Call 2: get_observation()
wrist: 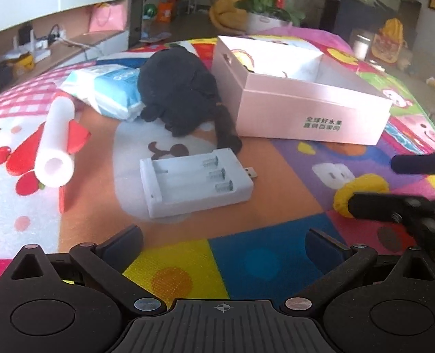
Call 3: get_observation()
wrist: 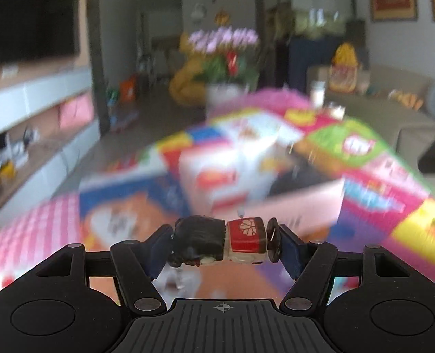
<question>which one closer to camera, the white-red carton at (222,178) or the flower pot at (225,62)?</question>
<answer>The white-red carton</answer>
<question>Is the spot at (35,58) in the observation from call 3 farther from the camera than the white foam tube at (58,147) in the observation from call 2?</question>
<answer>Yep</answer>
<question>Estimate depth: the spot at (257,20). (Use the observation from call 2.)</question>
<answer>115.6 cm</answer>
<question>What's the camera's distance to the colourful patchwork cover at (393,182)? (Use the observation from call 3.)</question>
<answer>47.0 cm</answer>
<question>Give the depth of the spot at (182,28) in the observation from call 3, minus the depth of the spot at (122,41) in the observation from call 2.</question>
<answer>302.1 cm</answer>
